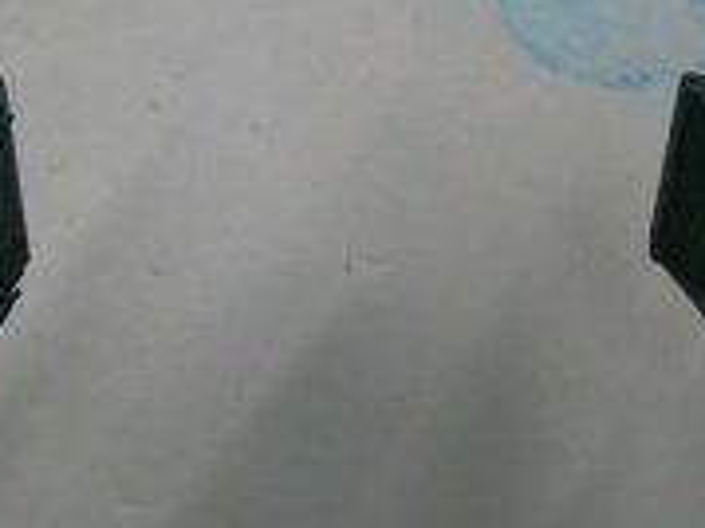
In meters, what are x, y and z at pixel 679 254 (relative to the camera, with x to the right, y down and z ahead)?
(0.036, -0.001, 0.099)

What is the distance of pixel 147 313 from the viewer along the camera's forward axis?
137 millimetres

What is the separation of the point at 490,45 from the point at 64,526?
0.339 feet

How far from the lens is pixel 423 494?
12.0 centimetres

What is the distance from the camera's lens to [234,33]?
0.159m

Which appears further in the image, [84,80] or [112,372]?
[84,80]

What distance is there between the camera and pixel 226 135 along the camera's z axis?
5.88 inches

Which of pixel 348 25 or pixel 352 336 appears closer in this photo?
pixel 352 336

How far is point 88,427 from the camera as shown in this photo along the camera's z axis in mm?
130

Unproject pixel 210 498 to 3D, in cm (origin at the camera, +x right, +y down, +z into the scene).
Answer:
(-2.0, 3.3, 12.4)

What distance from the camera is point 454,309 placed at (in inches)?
5.12

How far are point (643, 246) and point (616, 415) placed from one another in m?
0.026

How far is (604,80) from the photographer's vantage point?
0.467 ft

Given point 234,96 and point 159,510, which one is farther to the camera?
point 234,96

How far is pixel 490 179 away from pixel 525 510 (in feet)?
0.165

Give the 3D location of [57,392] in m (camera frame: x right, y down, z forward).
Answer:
(-0.046, 0.020, 0.134)

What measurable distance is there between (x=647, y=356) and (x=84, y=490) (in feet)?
0.272

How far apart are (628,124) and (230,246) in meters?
0.067

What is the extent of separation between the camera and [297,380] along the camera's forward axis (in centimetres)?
12.9

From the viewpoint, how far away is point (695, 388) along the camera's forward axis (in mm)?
121

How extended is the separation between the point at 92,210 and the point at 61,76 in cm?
3.3
